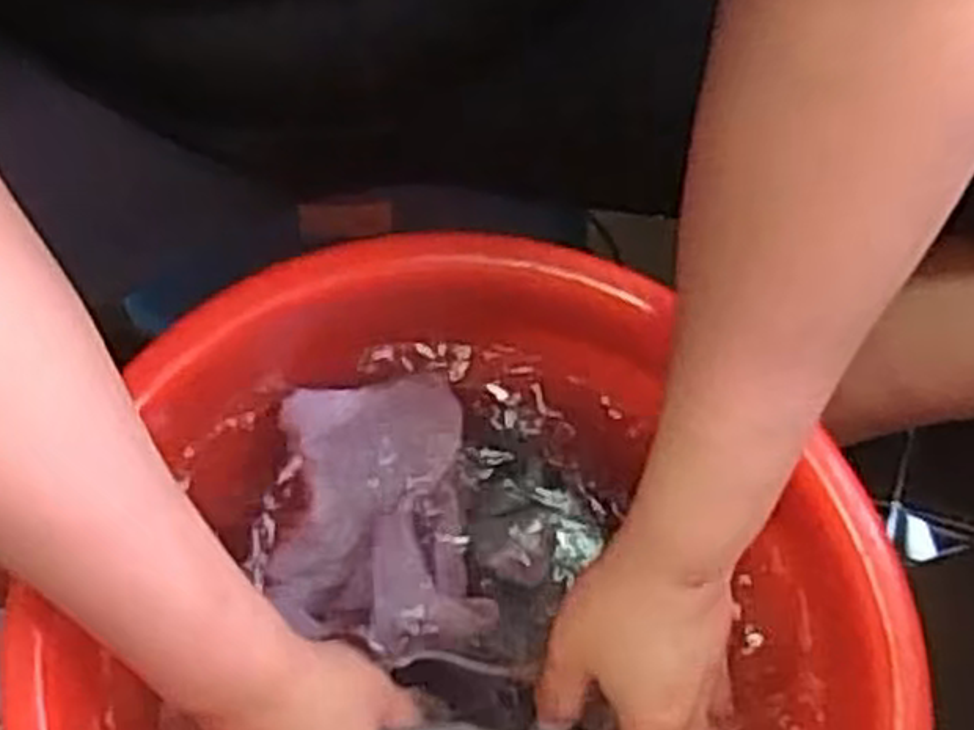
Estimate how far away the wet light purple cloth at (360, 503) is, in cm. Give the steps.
Edge pixels: (388, 380), (388, 672)
Actual span: about 13.7 cm
Apparent span = 672 - 380 = 292 px
Focal length: about 1170 px
Depth = focal length * actual span / apparent span = 1170 * 13.7 / 292 = 54.9 cm
